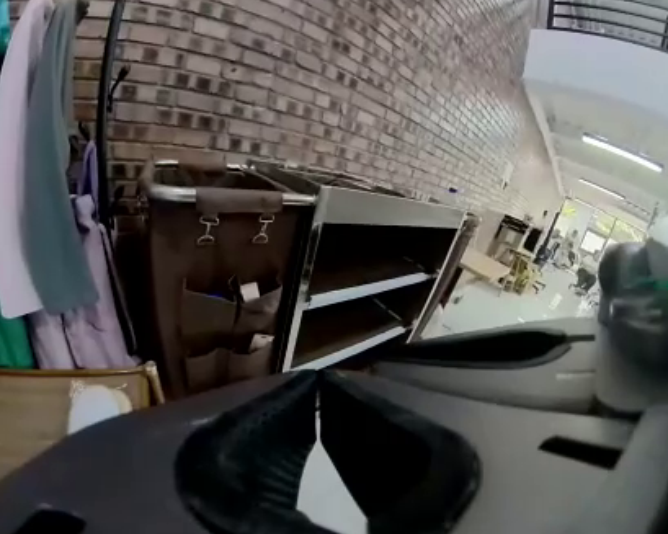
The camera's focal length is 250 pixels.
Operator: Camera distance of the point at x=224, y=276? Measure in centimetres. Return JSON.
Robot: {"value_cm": 46.2}
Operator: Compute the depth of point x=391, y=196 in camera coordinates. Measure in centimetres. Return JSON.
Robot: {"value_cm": 59.4}
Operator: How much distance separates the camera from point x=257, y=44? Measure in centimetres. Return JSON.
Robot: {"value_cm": 61.9}
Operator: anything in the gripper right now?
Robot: nothing visible
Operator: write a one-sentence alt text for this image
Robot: Wrist camera view of a dark gripper in front of a cart with a brown fabric bag and shelves, beside a brick wall and hanging clothes.
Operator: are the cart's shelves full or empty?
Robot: they look empty
